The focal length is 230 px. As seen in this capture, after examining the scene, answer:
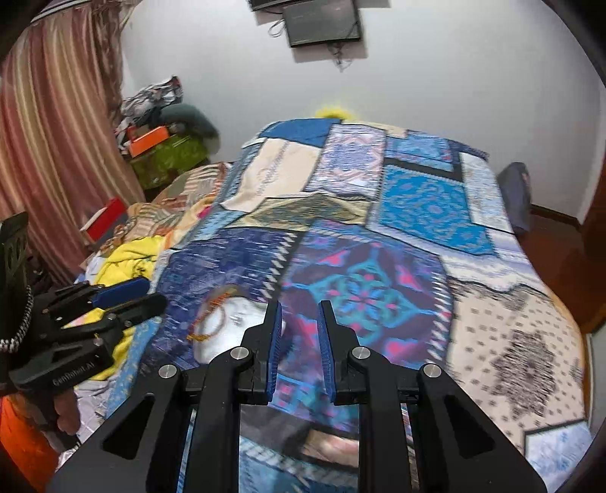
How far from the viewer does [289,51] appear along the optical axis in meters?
0.983

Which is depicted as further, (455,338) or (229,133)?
(229,133)

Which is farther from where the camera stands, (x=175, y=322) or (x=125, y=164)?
(x=125, y=164)

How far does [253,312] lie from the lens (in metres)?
0.244

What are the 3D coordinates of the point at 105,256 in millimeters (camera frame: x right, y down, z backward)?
(-731, 21, -678)

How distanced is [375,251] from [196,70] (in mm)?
1762

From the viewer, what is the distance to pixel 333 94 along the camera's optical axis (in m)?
1.122

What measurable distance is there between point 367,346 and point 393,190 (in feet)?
1.300

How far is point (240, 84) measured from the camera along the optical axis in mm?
1217

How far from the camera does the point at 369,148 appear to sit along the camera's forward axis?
1.895 feet

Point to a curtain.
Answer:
(49, 132)

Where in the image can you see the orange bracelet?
[210,316]

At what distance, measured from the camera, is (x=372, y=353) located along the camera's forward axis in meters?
0.076

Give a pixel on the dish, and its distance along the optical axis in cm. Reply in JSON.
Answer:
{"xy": [242, 314], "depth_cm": 24.1}

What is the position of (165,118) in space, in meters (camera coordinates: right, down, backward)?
(-0.862, -0.875, -1.191)

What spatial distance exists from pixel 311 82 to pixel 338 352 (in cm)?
144.4

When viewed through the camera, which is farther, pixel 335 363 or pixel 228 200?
pixel 228 200

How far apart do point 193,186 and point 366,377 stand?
1101 mm

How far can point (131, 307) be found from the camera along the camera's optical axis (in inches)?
5.22

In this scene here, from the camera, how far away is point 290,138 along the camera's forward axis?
63.2cm
